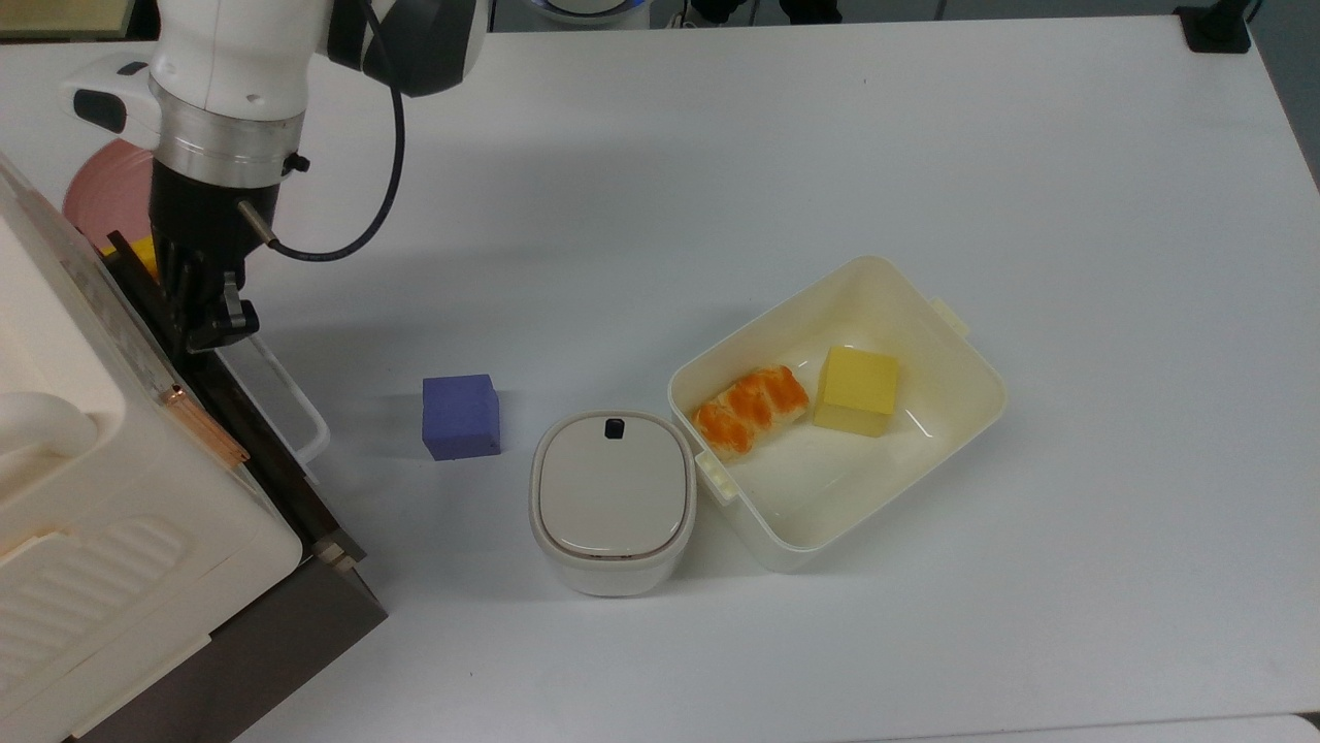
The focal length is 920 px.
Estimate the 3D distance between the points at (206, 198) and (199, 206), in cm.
0.8
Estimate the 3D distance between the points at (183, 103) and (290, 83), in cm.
5.9
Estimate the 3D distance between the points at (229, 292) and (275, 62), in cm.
16.4
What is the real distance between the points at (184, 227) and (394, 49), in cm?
17.1
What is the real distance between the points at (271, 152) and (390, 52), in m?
0.099
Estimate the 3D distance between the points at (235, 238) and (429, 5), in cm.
19.1
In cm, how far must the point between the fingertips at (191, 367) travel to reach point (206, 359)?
2.3
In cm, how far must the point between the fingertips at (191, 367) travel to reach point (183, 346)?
3.1
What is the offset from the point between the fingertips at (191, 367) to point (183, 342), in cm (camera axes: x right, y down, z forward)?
0.8, -1.8, -2.8
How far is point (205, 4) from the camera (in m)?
0.484
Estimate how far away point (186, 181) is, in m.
0.560
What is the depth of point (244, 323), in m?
0.606
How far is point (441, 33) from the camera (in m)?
0.579
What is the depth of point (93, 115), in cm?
53.6
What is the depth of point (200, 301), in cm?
61.7
